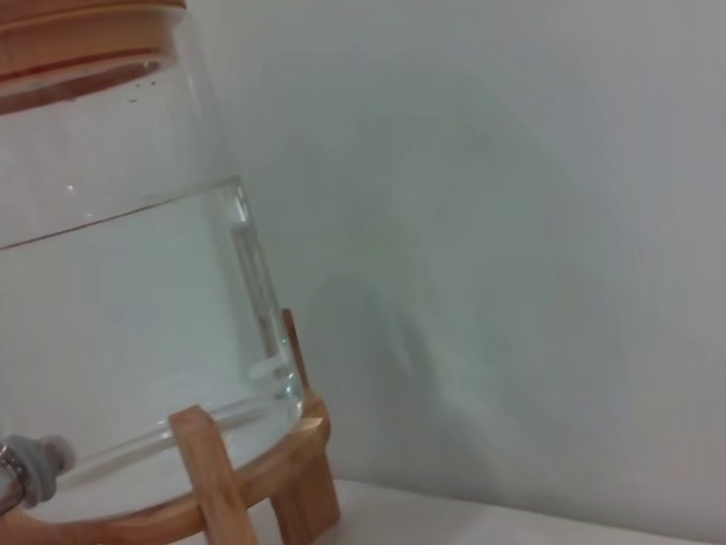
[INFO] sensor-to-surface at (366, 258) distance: 50.8 centimeters
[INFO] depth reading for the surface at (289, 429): 40.4 centimeters
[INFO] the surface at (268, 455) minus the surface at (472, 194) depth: -5.8 centimeters
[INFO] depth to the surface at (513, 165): 41.8 centimeters
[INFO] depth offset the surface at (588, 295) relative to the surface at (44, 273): 6.6 centimeters
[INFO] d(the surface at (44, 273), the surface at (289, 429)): 13.5 centimeters
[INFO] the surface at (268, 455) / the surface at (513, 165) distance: 18.7 centimeters
